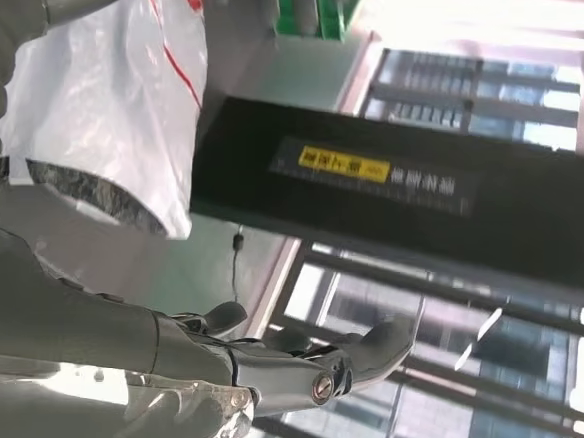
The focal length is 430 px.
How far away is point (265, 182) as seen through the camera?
1.339 feet

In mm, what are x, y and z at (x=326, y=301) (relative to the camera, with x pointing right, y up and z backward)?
(228, -545, -2828)

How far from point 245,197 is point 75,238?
149 mm

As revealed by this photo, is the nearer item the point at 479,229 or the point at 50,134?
the point at 50,134

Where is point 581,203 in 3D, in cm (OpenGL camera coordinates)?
(23.1, 1.2, -34.0)

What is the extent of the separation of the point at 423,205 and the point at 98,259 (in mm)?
274

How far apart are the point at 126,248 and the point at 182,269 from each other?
0.144 meters

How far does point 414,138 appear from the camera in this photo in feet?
1.323

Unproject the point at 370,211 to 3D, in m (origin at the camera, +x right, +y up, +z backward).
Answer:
(0.069, 0.006, -0.378)

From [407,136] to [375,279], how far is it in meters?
2.563

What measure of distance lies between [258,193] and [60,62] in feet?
0.670

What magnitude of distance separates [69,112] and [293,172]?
0.209 meters

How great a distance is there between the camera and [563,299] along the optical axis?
1.067 ft

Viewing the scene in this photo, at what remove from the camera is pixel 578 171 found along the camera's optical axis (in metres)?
0.354

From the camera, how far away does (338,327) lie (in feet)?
9.002

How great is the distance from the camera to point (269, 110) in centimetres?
45.4

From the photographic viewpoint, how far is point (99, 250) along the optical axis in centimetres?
34.7

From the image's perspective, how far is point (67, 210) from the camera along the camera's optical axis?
308 millimetres

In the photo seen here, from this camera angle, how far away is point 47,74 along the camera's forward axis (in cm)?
23.3

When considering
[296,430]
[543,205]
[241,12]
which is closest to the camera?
[543,205]

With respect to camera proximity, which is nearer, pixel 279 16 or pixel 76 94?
pixel 76 94

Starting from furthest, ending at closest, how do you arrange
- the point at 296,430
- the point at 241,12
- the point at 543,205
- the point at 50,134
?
1. the point at 296,430
2. the point at 241,12
3. the point at 543,205
4. the point at 50,134

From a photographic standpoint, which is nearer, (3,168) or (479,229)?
(3,168)
